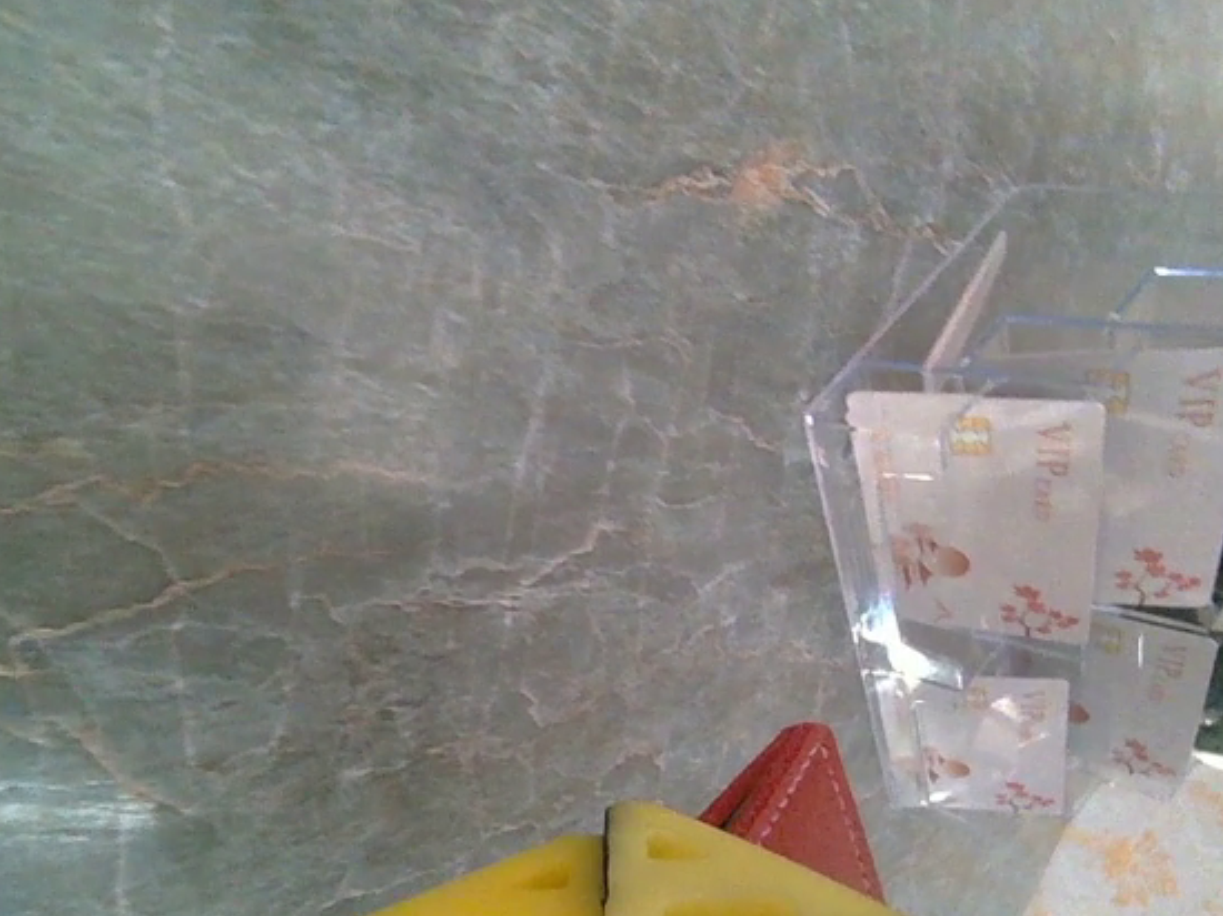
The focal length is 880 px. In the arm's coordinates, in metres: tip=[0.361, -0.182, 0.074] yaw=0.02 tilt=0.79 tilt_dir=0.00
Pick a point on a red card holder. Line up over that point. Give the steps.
Red card holder: pixel (788, 803)
Going straight down, the gripper lands at: (326, 632)
Gap right in the picture ≈ 0.032 m
Gap up in the picture ≈ -0.014 m
Picture right, in the arm's axes = (cos(yaw), sin(yaw)) = (cos(0.02), sin(0.02)) = (1.000, 0.020)
Picture up, in the arm's axes = (-sin(yaw), cos(yaw)) = (-0.020, 1.000)
Move = gap right * picture right + gap up * picture up = 0.032 * (1.000, 0.020) + (-0.014) * (-0.020, 1.000) = (0.032, -0.013) m
New position = tip + move = (0.361, -0.182) + (0.032, -0.013) = (0.393, -0.195) m
Distance to move = sqrt(0.032^2 + (-0.013)^2) = 0.035 m
Lined up to begin with (within 0.02 m)? 0.035 >= 0.02, so no
